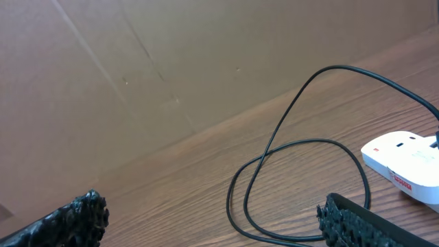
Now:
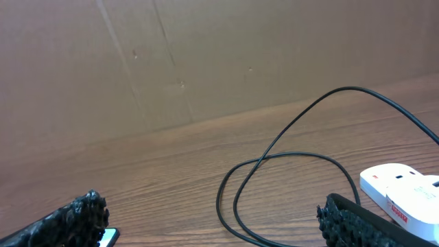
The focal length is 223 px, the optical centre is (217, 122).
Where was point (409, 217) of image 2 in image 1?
[412, 185]
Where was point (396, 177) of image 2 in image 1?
[397, 145]
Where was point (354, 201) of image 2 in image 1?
[360, 178]
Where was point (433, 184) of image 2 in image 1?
[431, 145]
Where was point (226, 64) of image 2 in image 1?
[213, 70]
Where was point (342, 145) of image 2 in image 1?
[341, 124]
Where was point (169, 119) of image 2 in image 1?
[171, 135]
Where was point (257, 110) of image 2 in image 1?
[254, 108]
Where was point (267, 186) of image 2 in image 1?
[274, 181]
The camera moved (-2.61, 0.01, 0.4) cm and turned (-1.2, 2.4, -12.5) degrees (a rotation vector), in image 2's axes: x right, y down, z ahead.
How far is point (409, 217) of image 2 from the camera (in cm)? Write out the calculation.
Match in image 1: (412, 185)
Lens distortion: small
Without the rotation = (412, 185) rotated by (1.2, -2.4, 12.5) degrees = (378, 216)
Parallax in x = 378 - 409 = -31 px
Pixels from centre = 378 - 217 = 161 px
Depth = (focal length * move right - pixels from centre * move ahead) / parallax = (223 * (-2.61) - 161 * 0.4) / (-31) = (-582.03 - 64.4) / (-31) = -646.43 / (-31) = 20.9 cm
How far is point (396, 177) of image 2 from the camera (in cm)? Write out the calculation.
Match in image 1: (397, 145)
Lens distortion: small
Without the rotation = (397, 145) rotated by (1.2, -2.4, 12.5) degrees = (373, 176)
Parallax in x = 373 - 396 = -23 px
Pixels from centre = 373 - 217 = 156 px
Depth = (focal length * move right - pixels from centre * move ahead) / parallax = (223 * (-2.61) - 156 * 0.4) / (-23) = (-582.03 - 62.4) / (-23) = -644.43 / (-23) = 28.0 cm
